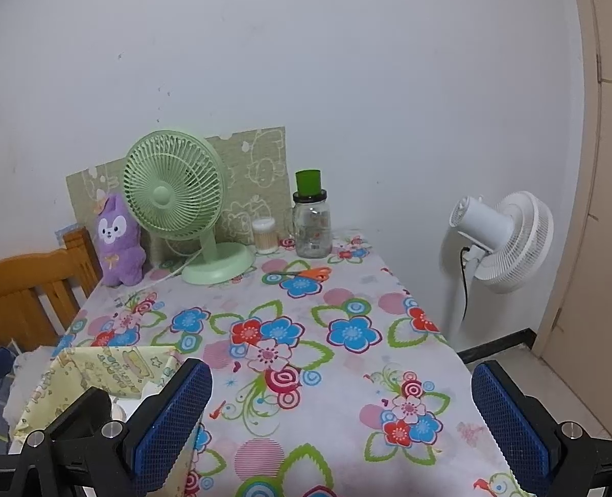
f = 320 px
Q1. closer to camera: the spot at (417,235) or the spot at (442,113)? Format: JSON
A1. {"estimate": "spot at (442,113)"}

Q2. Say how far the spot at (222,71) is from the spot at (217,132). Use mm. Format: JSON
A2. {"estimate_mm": 148}

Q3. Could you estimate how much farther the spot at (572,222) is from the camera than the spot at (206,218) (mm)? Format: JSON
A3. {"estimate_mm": 319}

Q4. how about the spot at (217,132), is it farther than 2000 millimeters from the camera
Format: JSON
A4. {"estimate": false}

